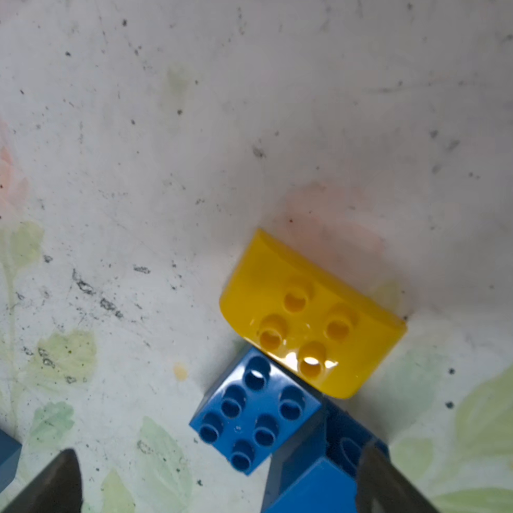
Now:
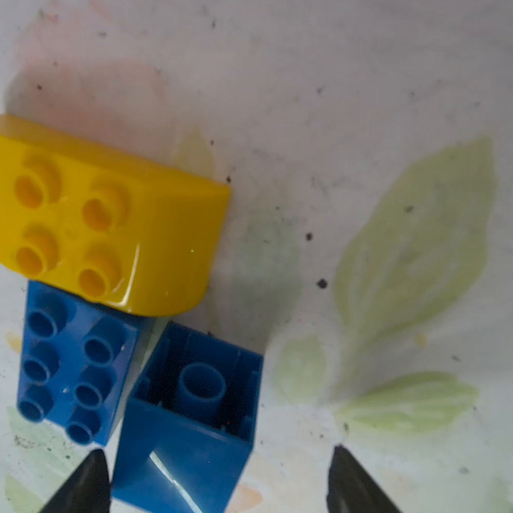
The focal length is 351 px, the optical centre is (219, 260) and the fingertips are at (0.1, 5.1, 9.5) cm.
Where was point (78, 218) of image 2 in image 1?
[319, 327]
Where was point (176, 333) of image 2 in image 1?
[331, 409]
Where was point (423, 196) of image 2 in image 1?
out of view
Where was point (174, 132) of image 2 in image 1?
[378, 277]
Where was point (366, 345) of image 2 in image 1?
[468, 457]
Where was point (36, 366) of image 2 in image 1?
[234, 406]
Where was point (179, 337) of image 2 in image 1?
[332, 412]
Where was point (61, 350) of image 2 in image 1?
[251, 399]
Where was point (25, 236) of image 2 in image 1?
[266, 320]
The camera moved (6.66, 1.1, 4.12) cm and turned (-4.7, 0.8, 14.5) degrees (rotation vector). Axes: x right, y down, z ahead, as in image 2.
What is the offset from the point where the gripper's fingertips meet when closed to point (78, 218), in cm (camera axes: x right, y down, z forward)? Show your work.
Same point in image 1: (319, 327)
Lens distortion: small
With the camera's turn undone = (319, 327) rotated by (4.7, -0.8, -14.5) degrees = (323, 272)
Disparity in x = 323 − 78 = 245 px
Pixels from centre = 323 − 219 = 104 px
Depth = (focal length × move right − pixels from centre × move ahead) / disparity = (351 × 6.66 − 104 × 4.12) / 245 = (2337.66 − 428.48) / 245 = 1909.18 / 245 = 7.8 cm
Right of the camera = (x − centre x) × depth / focal length = (78 − 219) × 7.8 / 351 = -3.1 cm
Down from the camera = (y − centre y) × depth / focal length = (218 − 260) × 7.8 / 351 = -0.9 cm
Offset = (right, down, depth) − fingertips = (-3.1, -0.9, 7.8) − (0.1, 5.1, 9.5) = (-3.2, -6.0, -1.7) cm
Between the fingers? no
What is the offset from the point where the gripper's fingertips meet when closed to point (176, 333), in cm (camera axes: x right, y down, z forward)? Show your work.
Same point in image 1: (331, 409)
Lens distortion: small
With the camera's turn undone = (331, 409) rotated by (4.7, -0.8, -14.5) degrees = (352, 345)
Disparity in x = 352 − 176 = 176 px
Pixels from centre = 352 − 219 = 133 px
Depth = (focal length × move right − pixels from centre × move ahead) / disparity = (351 × 6.66 − 133 × 4.12) / 176 = (2337.66 − 547.96) / 176 = 1789.7 / 176 = 10.2 cm
Right of the camera = (x − centre x) × depth / focal length = (176 − 219) × 10.2 / 351 = -1.2 cm
Down from the camera = (y − centre y) × depth / focal length = (333 − 260) × 10.2 / 351 = 2.1 cm
Offset = (right, down, depth) − fingertips = (-1.2, 2.1, 10.2) − (0.1, 5.1, 9.5) = (-1.3, -3.0, 0.7) cm
Between the fingers? no
